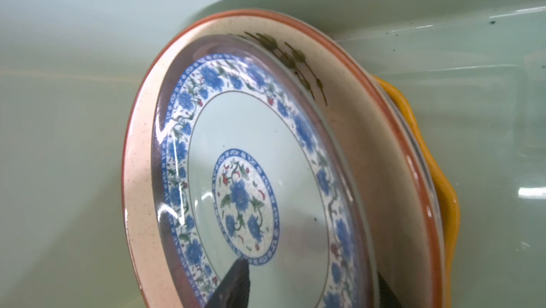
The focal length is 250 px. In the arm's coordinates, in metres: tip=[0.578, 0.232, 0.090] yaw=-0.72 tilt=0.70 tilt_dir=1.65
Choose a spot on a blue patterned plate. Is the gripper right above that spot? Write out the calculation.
Blue patterned plate: at (248, 185)
Spot straight below the gripper: (312, 256)
Offset right in the picture: about -0.037 m
Offset up in the picture: about 0.024 m
Picture right, in the arm's axes = (cos(yaw), sin(yaw)) = (cos(-0.72), sin(-0.72)) = (0.752, -0.659)
Picture up, in the arm's axes = (-sin(yaw), cos(yaw)) = (0.659, 0.752)
Move = offset right * picture right + offset up * picture up = -0.037 * (0.752, -0.659) + 0.024 * (0.659, 0.752) = (-0.012, 0.042) m
New position = tip + move = (0.578, 0.232) + (-0.012, 0.042) = (0.566, 0.274) m
Length of the move = sqrt((-0.012)^2 + 0.042^2) = 0.044 m
Lined up (within 0.02 m)? 0.044 >= 0.02, so no
